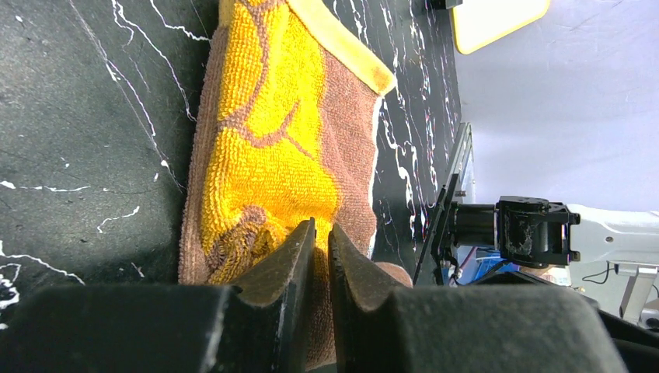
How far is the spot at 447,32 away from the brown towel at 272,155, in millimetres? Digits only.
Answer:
525
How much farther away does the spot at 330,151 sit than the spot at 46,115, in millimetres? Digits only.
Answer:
82
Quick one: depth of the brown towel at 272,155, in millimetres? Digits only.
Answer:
127
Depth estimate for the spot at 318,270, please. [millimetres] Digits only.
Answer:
129
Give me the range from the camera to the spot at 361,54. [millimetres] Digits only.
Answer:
190
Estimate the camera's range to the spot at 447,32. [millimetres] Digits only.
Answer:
539
